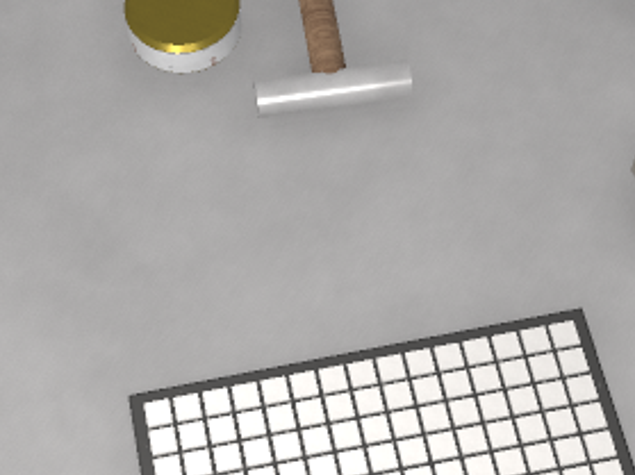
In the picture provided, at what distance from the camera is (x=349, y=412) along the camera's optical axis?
1011 mm

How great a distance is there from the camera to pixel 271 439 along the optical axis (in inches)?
39.63

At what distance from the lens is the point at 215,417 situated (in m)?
1.014

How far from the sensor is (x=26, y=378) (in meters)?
1.041

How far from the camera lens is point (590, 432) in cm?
100.8

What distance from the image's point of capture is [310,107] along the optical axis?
1119mm

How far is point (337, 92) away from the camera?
3.654 ft

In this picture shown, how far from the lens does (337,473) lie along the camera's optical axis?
0.996 metres

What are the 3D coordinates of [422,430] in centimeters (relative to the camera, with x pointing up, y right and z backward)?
(-12.1, 6.5, -100.9)
